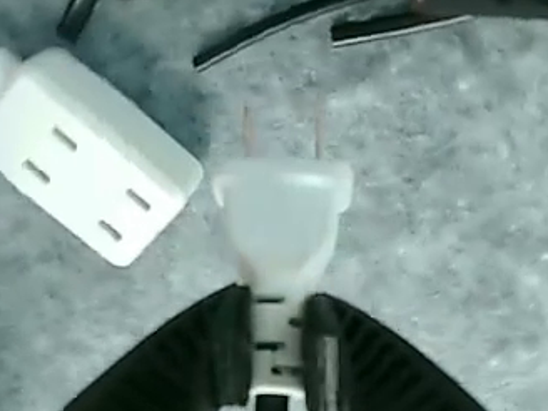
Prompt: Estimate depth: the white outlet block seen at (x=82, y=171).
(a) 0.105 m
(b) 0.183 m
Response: (b)

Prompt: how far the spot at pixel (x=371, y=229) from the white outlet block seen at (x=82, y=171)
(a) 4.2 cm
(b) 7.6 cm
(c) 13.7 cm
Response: (b)

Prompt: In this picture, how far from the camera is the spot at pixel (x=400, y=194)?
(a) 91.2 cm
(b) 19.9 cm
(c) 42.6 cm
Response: (b)

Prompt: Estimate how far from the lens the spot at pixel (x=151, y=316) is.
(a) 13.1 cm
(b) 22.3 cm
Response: (b)

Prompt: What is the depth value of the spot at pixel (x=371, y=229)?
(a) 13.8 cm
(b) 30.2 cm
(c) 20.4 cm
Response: (c)

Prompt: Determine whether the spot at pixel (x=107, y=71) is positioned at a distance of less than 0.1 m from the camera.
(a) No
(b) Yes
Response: (a)

